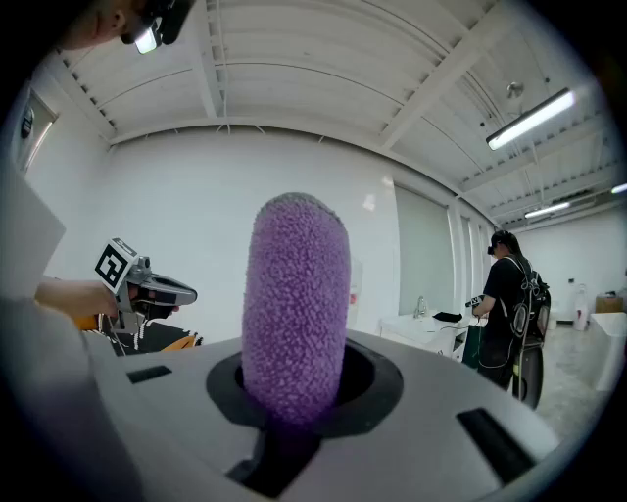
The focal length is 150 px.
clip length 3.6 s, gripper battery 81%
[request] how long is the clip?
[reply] The clip is 3.6 s long.
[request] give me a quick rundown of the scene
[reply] Fisheye view of a white-walled room with exposed ceiling beams and strip lights, with a fuzzy purple cylinder up close in the center. A hand on the left holds a gripper-like device with a black-and-white square marker on it. Someone in dark clothes stands on the right by a white counter, and part of another person's face shows at top left.
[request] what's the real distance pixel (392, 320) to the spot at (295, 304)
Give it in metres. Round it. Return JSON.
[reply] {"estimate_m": 1.6}
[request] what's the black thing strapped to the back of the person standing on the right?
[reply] It's a backpack.
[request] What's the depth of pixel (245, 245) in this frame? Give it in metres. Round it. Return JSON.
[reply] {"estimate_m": 1.1}
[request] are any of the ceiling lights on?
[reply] Yes, they're lit.
